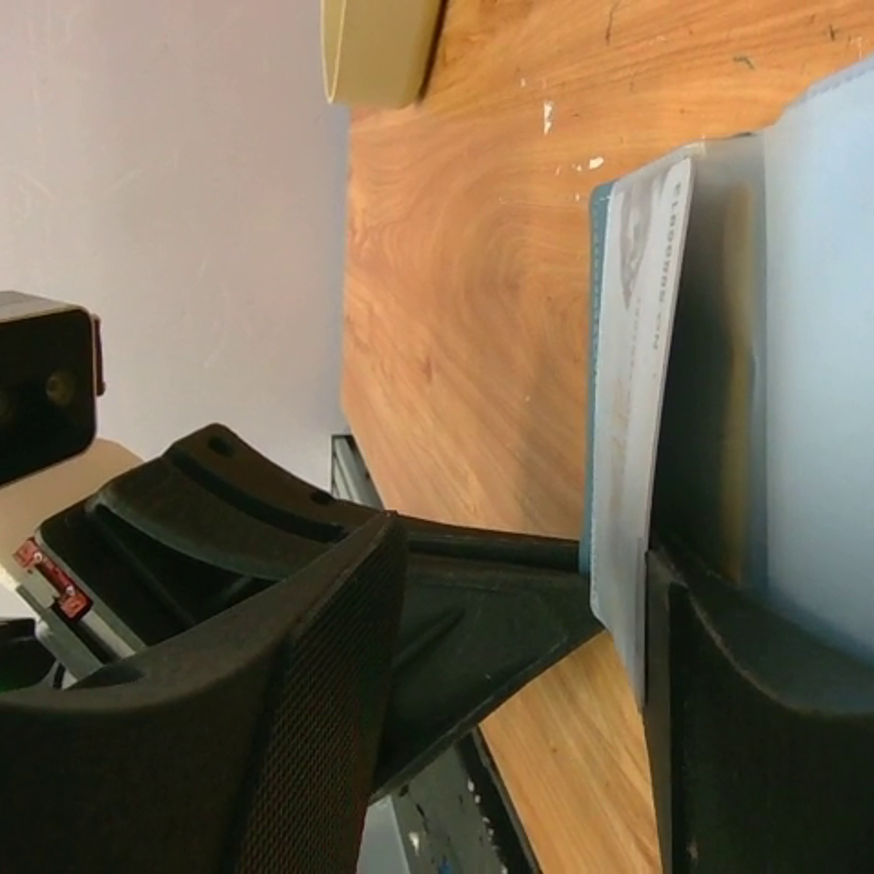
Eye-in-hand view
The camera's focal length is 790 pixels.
Tell me which way, left or right, the TCP should go for the beige tray seen at 392,37.
Answer:
left
How far forward of the tool tip is the beige tray seen at 392,37, along the tool axis?
Answer:
11.1 inches
